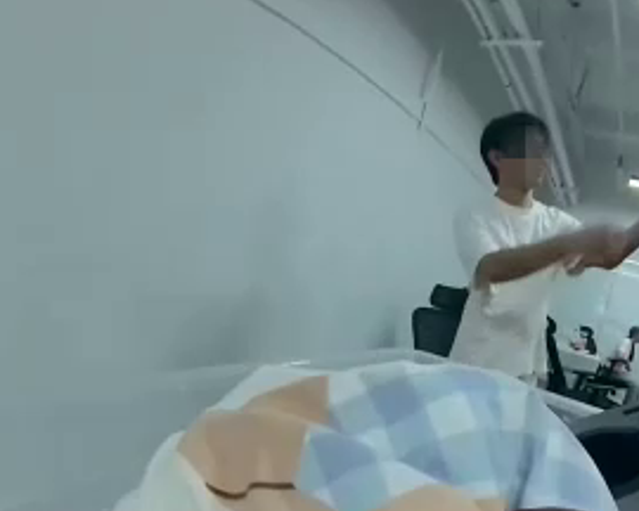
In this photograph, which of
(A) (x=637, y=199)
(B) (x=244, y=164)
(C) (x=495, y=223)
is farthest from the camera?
(A) (x=637, y=199)

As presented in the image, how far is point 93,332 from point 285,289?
799 millimetres

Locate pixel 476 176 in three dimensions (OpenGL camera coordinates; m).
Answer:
(1.290, 0.737, -2.999)

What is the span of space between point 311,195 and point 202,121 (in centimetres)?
58.0

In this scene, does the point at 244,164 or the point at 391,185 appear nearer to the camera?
the point at 244,164

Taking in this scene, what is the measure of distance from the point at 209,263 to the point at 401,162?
1335 millimetres

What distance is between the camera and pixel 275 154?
1569 mm

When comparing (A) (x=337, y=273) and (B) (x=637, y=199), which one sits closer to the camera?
(A) (x=337, y=273)

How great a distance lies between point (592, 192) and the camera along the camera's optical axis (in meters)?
4.083

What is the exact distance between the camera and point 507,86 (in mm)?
2497

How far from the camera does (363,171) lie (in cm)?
197.2

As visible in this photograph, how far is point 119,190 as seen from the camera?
1.135m

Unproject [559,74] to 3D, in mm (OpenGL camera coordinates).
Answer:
(2110, 1908, -3048)

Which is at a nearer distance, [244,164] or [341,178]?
[244,164]

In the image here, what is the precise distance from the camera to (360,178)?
6.424ft

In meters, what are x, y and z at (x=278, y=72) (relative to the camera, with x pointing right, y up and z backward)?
(-0.182, 0.753, -1.539)

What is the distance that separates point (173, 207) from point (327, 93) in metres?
0.905

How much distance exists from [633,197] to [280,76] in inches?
180.90

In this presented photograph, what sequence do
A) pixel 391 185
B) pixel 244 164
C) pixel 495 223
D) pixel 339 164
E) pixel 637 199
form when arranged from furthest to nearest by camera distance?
pixel 637 199 → pixel 391 185 → pixel 339 164 → pixel 244 164 → pixel 495 223

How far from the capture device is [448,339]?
1840 mm

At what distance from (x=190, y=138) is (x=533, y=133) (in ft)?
3.586

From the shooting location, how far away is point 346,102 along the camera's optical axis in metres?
1.843

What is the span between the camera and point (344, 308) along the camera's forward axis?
193.9cm
